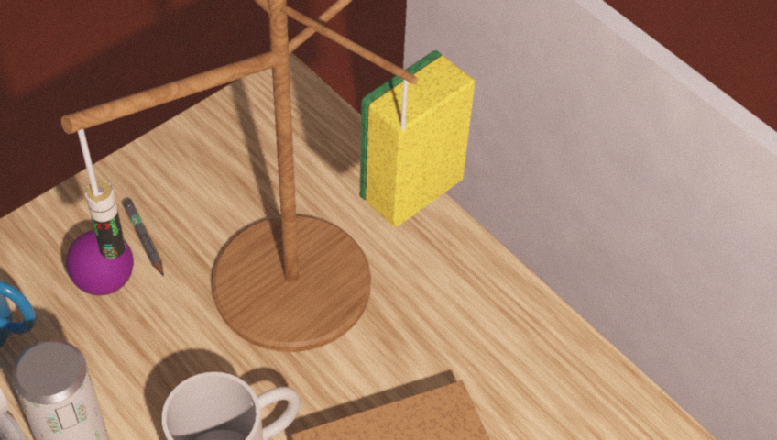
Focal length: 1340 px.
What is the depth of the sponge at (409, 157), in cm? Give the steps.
Real span ~ 12.1 cm
Edges: (402, 223), (422, 58)
Apparent span = sqrt((422 - 402)**2 + (223 - 58)**2) = 166 px
Depth = focal length * real span / apparent span = 1340 * 12.1 / 166 = 97.7 cm
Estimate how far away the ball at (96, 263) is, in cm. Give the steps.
Real span ~ 5.5 cm
Edges: (67, 254), (130, 274)
Apparent span = sqrt((130 - 67)**2 + (274 - 254)**2) = 66 px
Depth = focal length * real span / apparent span = 1340 * 5.5 / 66 = 111.7 cm
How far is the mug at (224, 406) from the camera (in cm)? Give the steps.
Real span ~ 10.7 cm
Edges: (164, 406), (299, 406)
Apparent span = 299 - 164 = 135 px
Depth = focal length * real span / apparent span = 1340 * 10.7 / 135 = 106.2 cm
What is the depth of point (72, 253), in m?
1.124
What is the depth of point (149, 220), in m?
1.207
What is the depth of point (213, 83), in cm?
89.0
